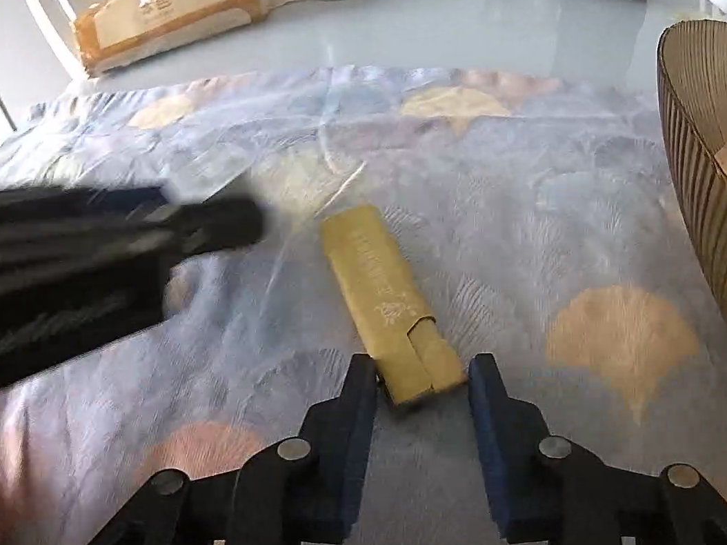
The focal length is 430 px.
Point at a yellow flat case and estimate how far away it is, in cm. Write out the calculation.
Position in the image: (389, 308)
Edges: (352, 321), (418, 288)
Size in pixels = sqrt((418 - 352)^2 + (321 - 288)^2) = 74 px
Physical size: about 2.3 cm
Distance from the camera = focal length * physical size / size in pixels = 430 * 2.3 / 74 = 13.4 cm
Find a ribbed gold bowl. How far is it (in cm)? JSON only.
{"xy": [708, 129], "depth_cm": 16.0}
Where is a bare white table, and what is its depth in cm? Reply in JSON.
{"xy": [481, 24], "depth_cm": 29.6}
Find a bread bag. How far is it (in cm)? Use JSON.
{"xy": [164, 3], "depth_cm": 27.5}
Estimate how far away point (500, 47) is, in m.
0.267
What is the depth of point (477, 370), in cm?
11.2
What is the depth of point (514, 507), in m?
0.067
